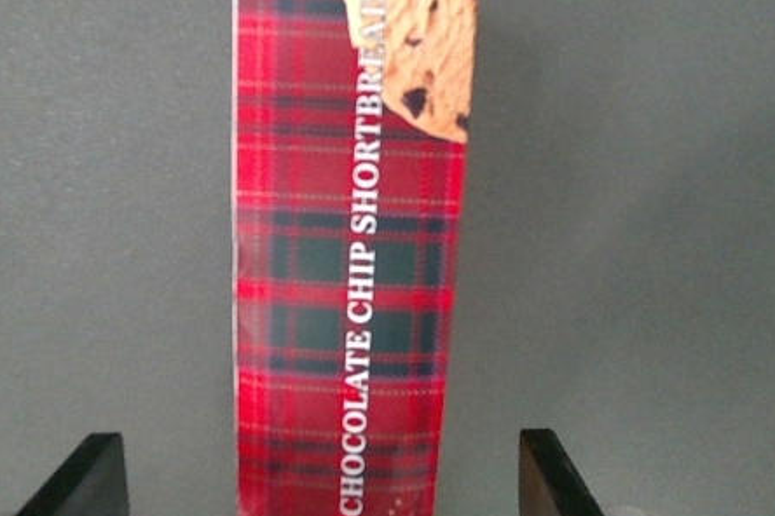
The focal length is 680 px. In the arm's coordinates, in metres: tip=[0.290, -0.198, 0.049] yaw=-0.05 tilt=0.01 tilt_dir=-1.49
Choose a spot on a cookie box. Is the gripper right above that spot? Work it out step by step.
Cookie box: pixel (351, 28)
Spot straight below the gripper: (316, 433)
Error right in the image ≈ 0.010 m
Error up in the image ≈ 0.092 m
Image right, in the arm's axes = (cos(yaw), sin(yaw)) = (cos(-0.05), sin(-0.05)) = (0.999, -0.050)
Image up, in the arm's axes = (-sin(yaw), cos(yaw)) = (0.050, 0.999)
Move = error right × image right + error up × image up = 0.010 × (0.999, -0.050) + 0.092 × (0.050, 0.999) = (0.015, 0.091) m
Target = tip + move = (0.290, -0.198) + (0.015, 0.091) = (0.305, -0.107) m
Length of the move = √(0.015² + 0.091²) = 0.092 m
Lined up (within 0.02 m)? 0.092 ≥ 0.02, so no
